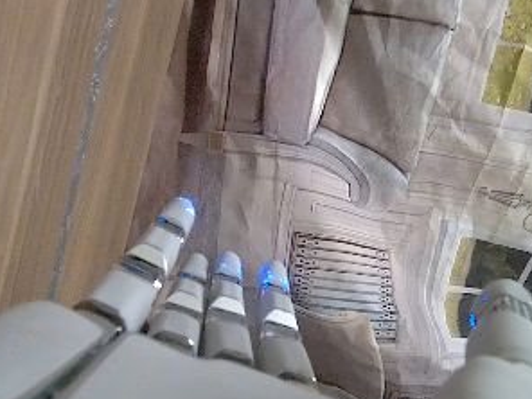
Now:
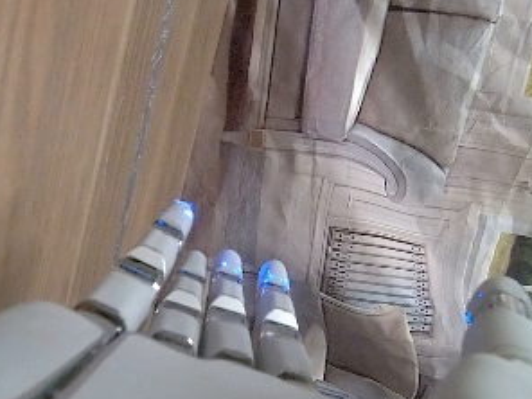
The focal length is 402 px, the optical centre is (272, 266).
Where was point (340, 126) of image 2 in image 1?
[303, 129]
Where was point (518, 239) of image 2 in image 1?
[478, 244]
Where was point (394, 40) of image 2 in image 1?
[356, 44]
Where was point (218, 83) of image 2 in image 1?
[175, 82]
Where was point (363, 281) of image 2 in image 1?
[327, 287]
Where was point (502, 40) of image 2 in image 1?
[460, 47]
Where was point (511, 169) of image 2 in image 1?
[470, 175]
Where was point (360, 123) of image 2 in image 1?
[322, 126]
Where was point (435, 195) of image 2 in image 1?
[398, 200]
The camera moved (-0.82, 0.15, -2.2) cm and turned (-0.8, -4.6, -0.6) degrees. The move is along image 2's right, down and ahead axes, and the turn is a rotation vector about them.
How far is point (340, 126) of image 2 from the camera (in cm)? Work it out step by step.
Same point in image 1: (303, 129)
Lens distortion: small, but non-square pixels can throw off triangulation
Estimated depth ≈ 58.7 cm
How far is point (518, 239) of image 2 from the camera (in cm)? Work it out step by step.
Same point in image 1: (478, 244)
Lens distortion: small
Without the rotation = (478, 244) rotated by (0.8, 4.6, 0.6) degrees = (521, 240)
Parallax in x = 521 − 518 = 3 px, too small to triangulate
Estimated depth ≈ 66.6 cm
